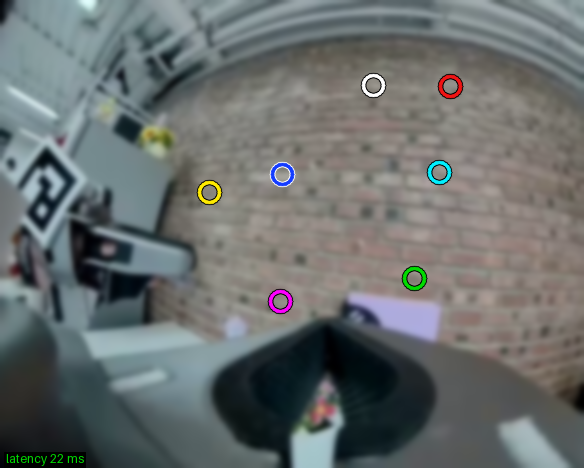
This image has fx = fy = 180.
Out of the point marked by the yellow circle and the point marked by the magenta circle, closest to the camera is the point marked by the magenta circle.
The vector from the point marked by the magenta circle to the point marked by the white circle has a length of 38.5 inches.
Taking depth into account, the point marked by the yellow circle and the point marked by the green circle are 35.6 inches apart.
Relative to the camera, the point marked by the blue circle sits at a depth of 27.3 inches.
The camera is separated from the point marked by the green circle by 17.8 inches.
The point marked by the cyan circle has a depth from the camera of 18.2 inches.
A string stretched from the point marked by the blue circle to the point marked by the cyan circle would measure 22.4 inches.
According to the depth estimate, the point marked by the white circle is 24.4 inches from the camera.
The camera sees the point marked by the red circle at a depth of 18.7 inches.
